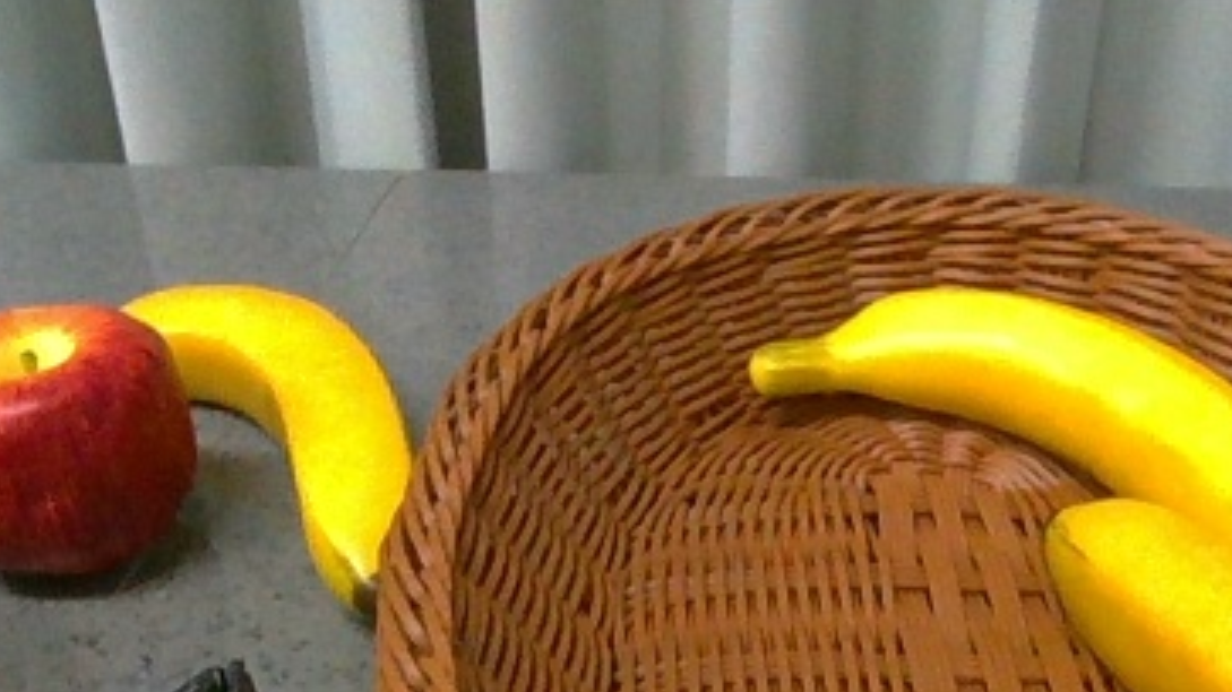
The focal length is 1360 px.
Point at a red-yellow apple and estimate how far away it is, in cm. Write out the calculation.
Position in the image: (42, 422)
Endpoints: (16, 310), (81, 570)
Apparent span = √((81 − 16)² + (570 − 310)²) = 268 px
Real span ≈ 7.3 cm
Distance from the camera = focal length × real span / apparent span = 1360 × 7.3 / 268 = 37.0 cm
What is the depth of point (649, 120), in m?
0.658
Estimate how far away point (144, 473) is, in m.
0.358
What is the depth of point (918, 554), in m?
0.356
